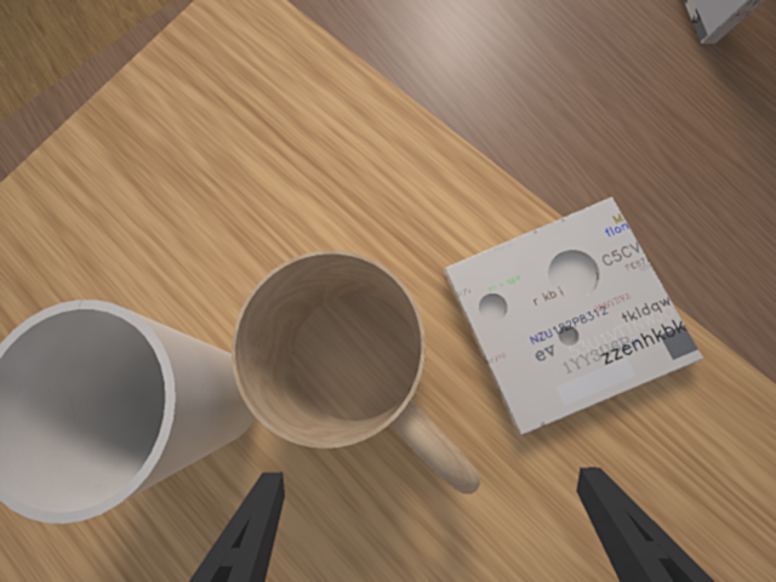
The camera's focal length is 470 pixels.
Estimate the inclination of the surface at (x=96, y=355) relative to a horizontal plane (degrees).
84 degrees
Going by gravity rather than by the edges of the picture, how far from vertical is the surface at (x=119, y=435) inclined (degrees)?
6 degrees
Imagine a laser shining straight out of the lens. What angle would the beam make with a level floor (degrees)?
77 degrees
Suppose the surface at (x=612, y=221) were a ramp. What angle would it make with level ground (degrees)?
0 degrees
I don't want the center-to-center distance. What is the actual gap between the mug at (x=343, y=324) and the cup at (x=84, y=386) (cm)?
1 cm
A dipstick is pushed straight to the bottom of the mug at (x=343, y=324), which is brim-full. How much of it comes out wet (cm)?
6 cm
